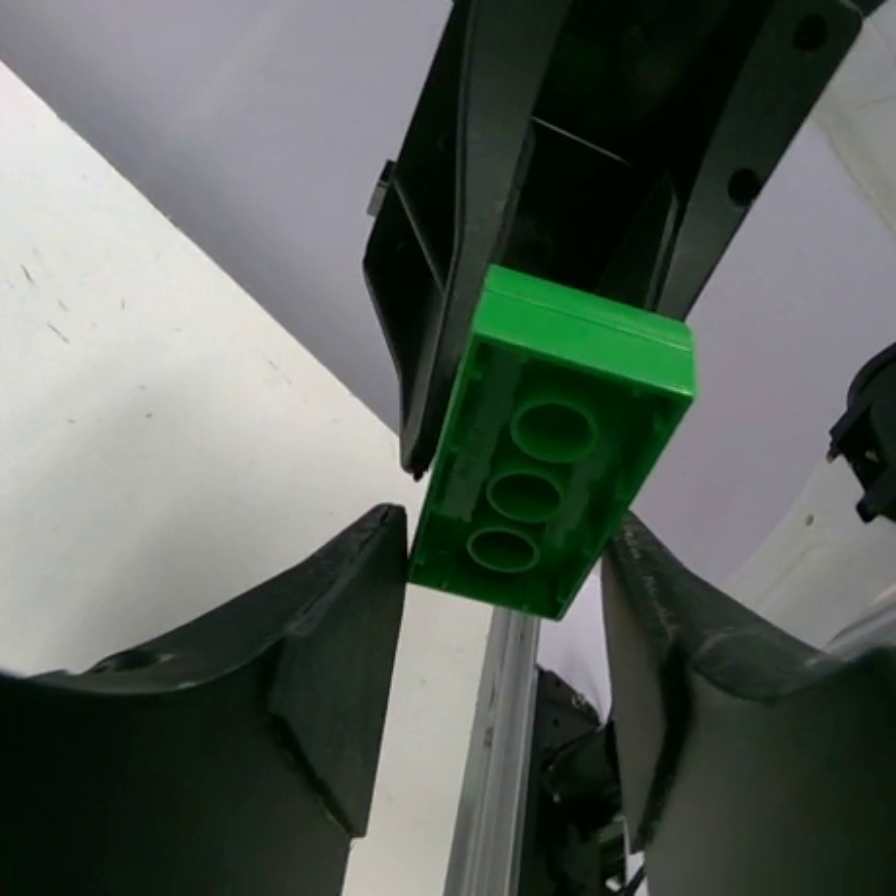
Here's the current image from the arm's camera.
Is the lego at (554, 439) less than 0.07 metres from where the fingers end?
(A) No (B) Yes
B
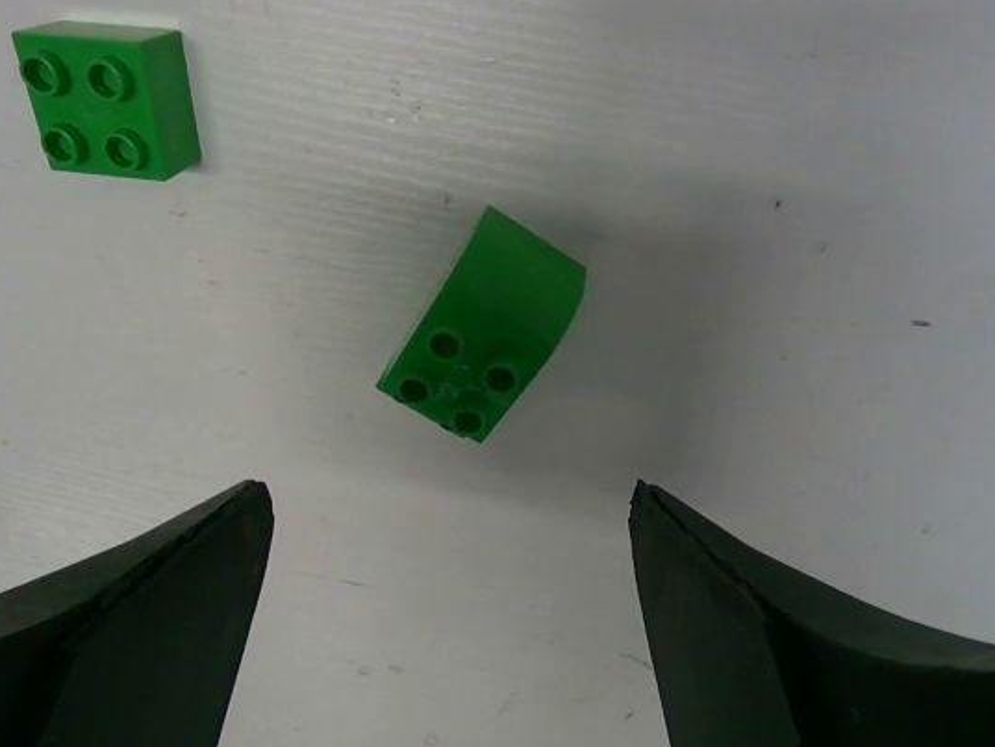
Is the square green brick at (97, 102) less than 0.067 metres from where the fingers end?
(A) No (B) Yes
A
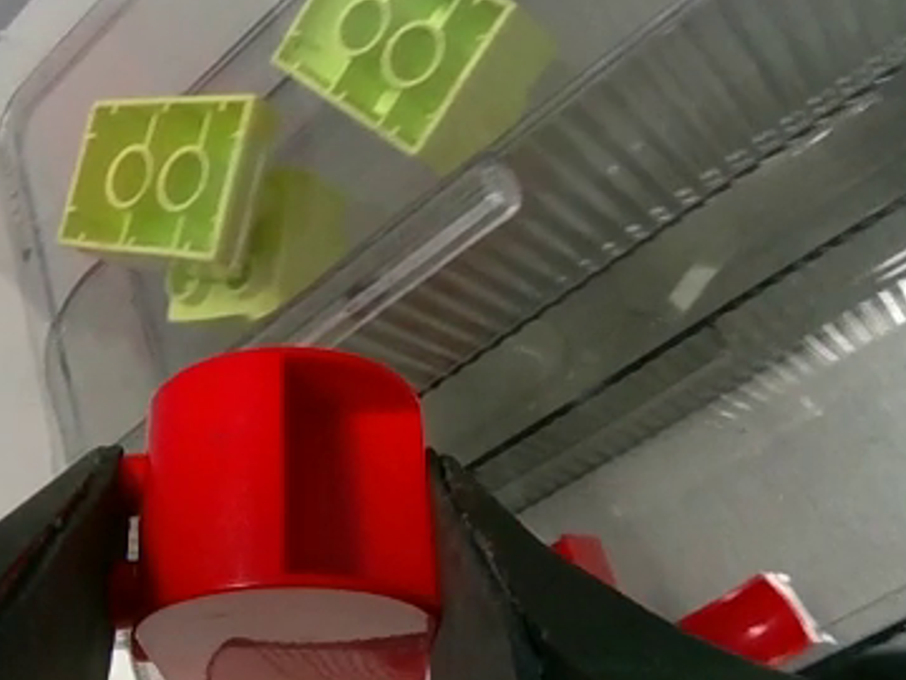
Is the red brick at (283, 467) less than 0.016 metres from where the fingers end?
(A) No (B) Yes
A
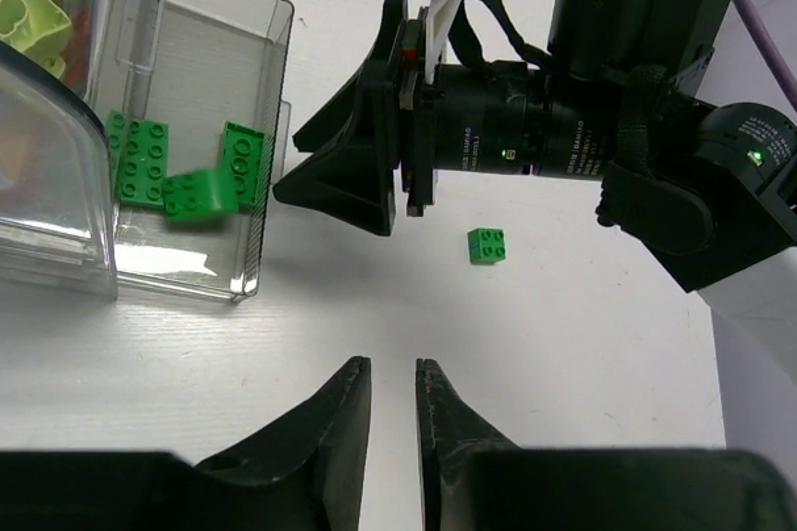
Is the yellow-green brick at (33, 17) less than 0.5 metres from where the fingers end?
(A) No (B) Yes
B
